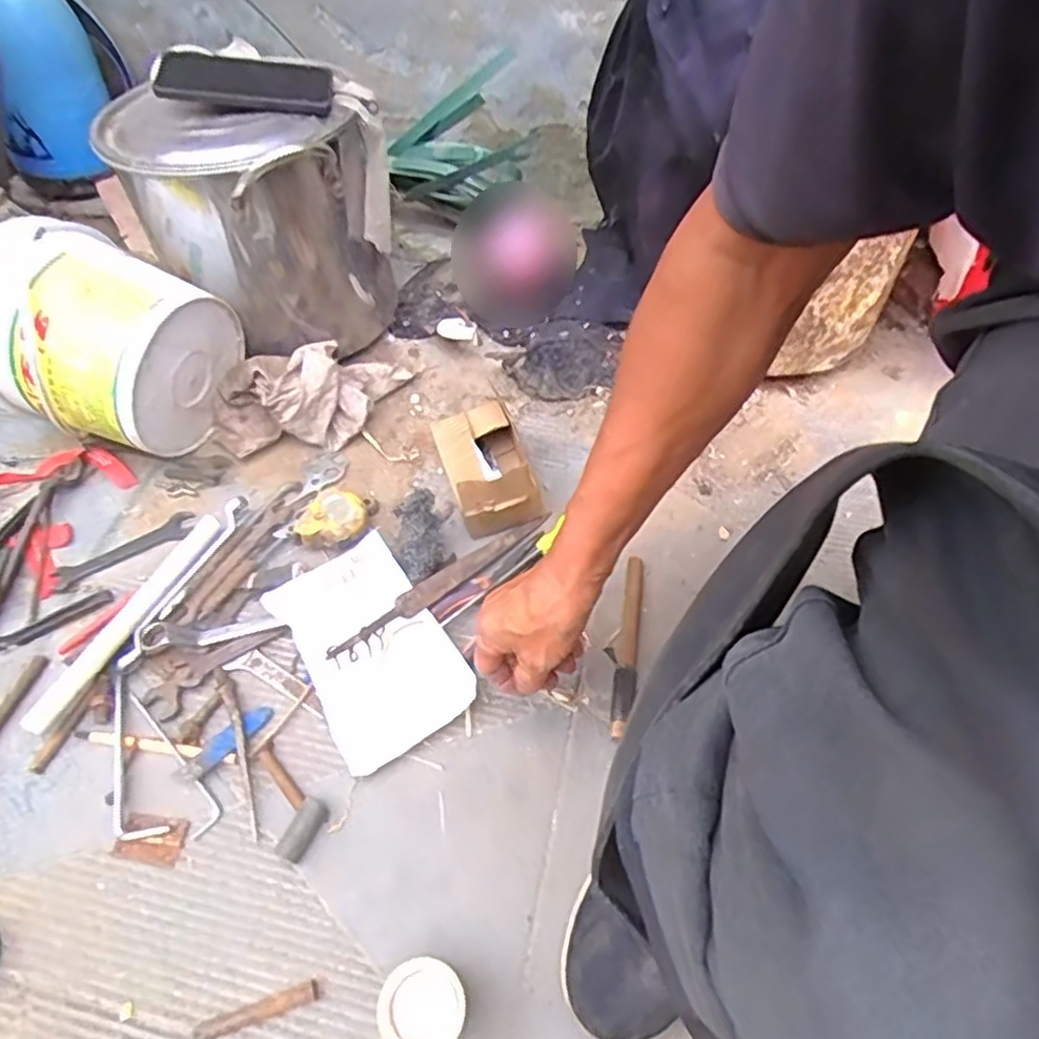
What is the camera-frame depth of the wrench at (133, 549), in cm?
70.8
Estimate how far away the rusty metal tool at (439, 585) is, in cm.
67.4
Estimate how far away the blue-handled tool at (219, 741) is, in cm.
59.3
